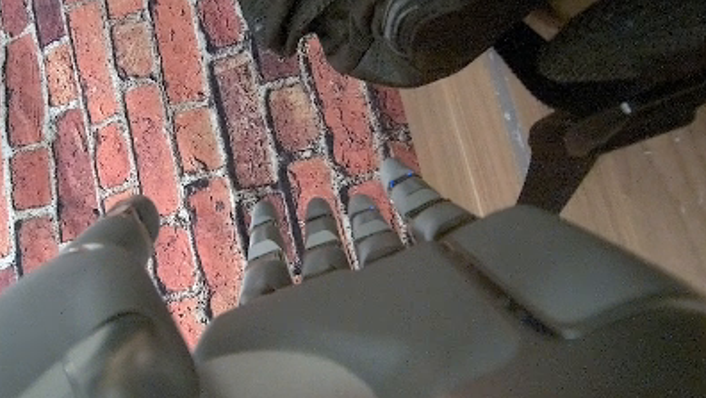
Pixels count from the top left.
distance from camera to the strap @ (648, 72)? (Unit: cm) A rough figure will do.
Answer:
10 centimetres
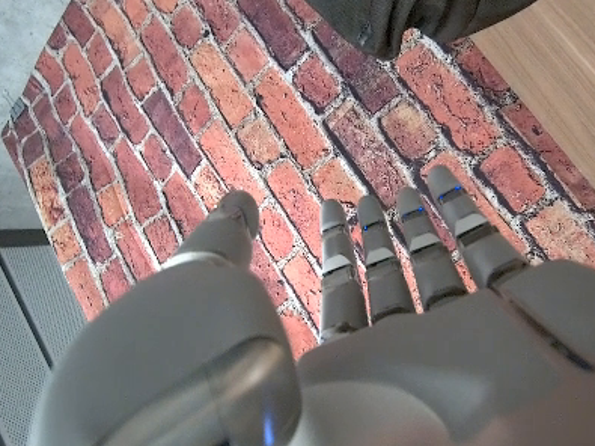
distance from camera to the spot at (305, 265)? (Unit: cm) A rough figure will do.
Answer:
57 centimetres
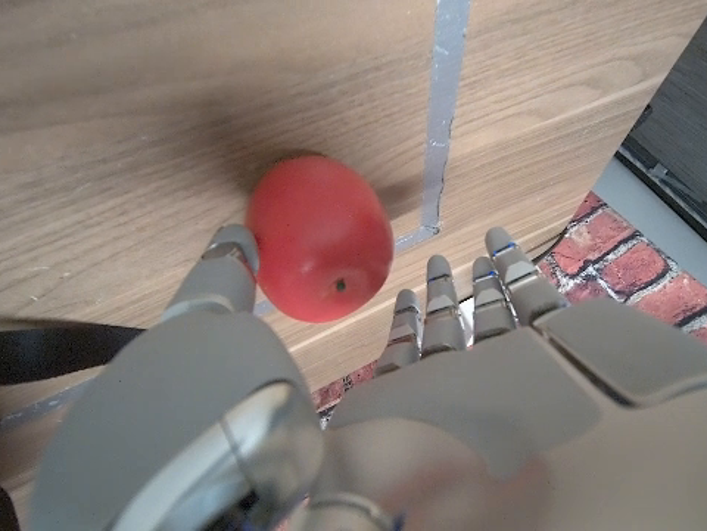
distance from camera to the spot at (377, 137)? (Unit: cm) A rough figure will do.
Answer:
19 centimetres
